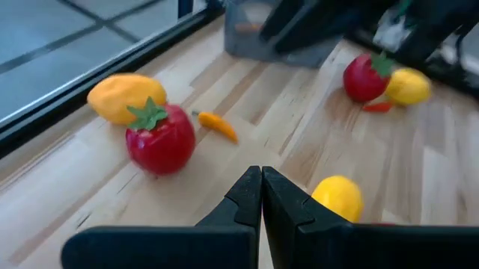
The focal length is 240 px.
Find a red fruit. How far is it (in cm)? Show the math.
Pixel: (160, 142)
Opposite edges: (125, 133), (194, 142)
Size in pixels = √((194 - 125)² + (142 - 133)²) = 70 px
Actual size ≈ 6.2 cm
Distance from the camera = focal length · actual size / size in pixels = 240 · 6.2 / 70 = 21.3 cm
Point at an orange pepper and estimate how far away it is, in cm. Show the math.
Pixel: (212, 122)
Opposite edges: (192, 111), (235, 133)
Size in pixels = √((235 - 192)² + (133 - 111)²) = 48 px
Actual size ≈ 6.4 cm
Distance from the camera = focal length · actual size / size in pixels = 240 · 6.4 / 48 = 32.0 cm
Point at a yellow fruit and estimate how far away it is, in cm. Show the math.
Pixel: (123, 90)
Opposite edges: (97, 112), (154, 80)
Size in pixels = √((154 - 97)² + (112 - 80)²) = 65 px
Actual size ≈ 6.7 cm
Distance from the camera = focal length · actual size / size in pixels = 240 · 6.7 / 65 = 24.7 cm
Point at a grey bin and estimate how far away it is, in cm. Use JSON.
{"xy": [257, 47], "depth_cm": 38.6}
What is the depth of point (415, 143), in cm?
35.5
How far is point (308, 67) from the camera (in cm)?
42.1
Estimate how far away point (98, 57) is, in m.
1.565
